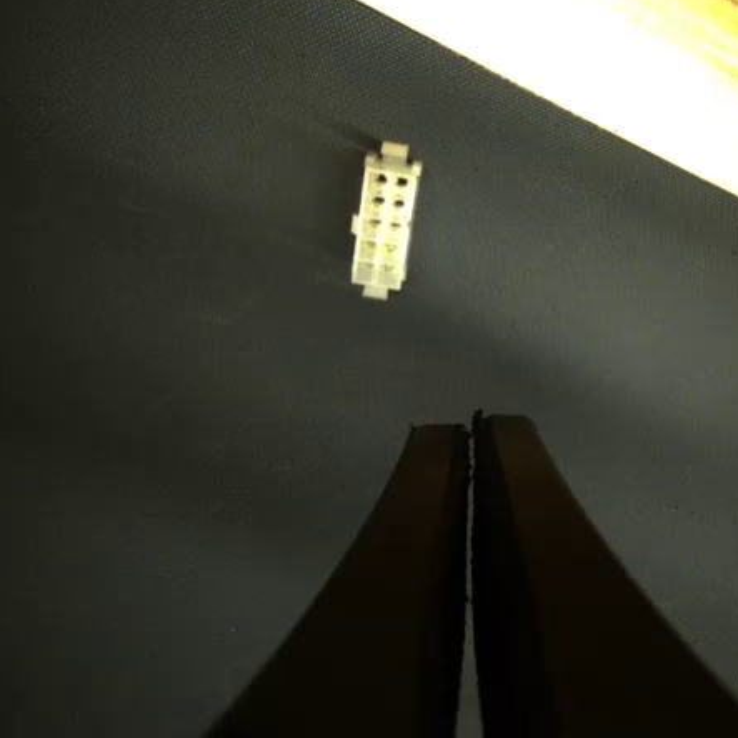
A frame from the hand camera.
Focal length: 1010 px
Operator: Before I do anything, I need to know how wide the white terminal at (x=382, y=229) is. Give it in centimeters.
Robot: around 1.1 cm
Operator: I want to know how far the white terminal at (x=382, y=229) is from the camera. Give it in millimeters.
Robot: around 198 mm
